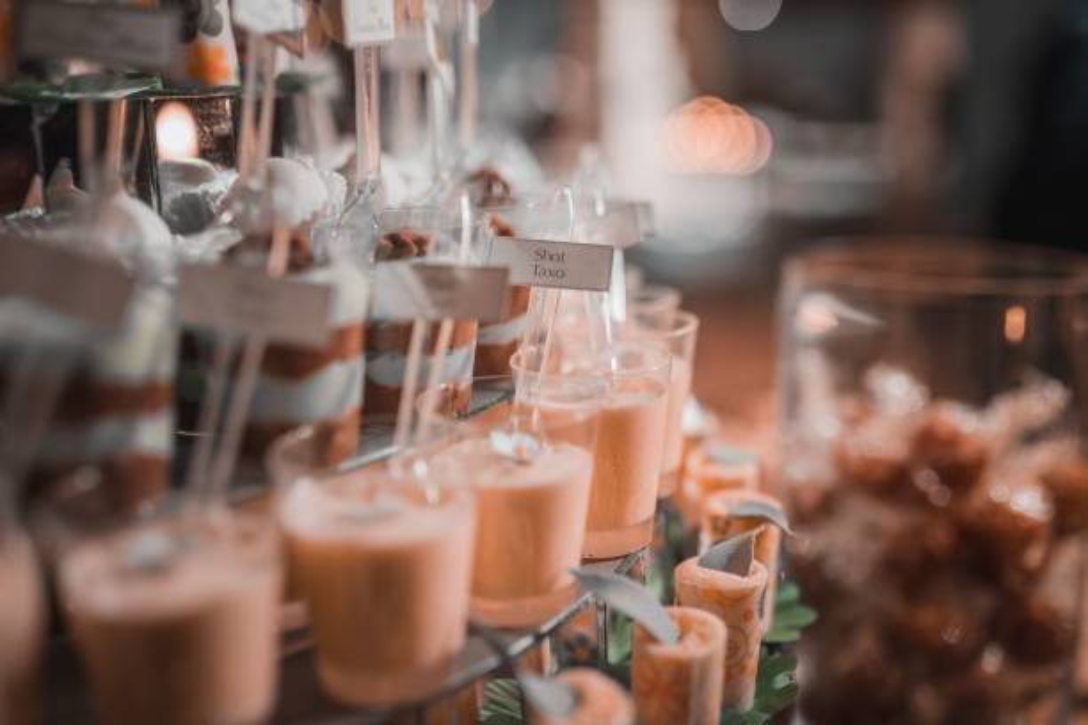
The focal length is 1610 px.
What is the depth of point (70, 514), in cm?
40.0
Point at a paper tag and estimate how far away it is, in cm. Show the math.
Position in the image: (255, 304)
Edges: (178, 288), (329, 318)
Size in the image = sqrt((329 - 178)^2 + (318 - 288)^2) = 154 px
True size ≈ 4.0 cm
Distance = focal length * true size / size in the image = 1610 * 4.0 / 154 = 41.8 cm
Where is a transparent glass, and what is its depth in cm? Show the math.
Position in the image: (379, 569)
Edges: (308, 430), (408, 701)
Size in the image = sqrt((408 - 308)^2 + (701 - 430)^2) = 289 px
True size ≈ 7.6 cm
Distance = focal length * true size / size in the image = 1610 * 7.6 / 289 = 42.3 cm
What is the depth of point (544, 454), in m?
0.484
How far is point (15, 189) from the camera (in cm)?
55.4
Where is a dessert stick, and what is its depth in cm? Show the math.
Position in the image: (246, 382)
Edges: (214, 503), (285, 226)
Size in the image = sqrt((285 - 214)^2 + (503 - 226)^2) = 286 px
True size ≈ 7.6 cm
Distance = focal length * true size / size in the image = 1610 * 7.6 / 286 = 42.8 cm
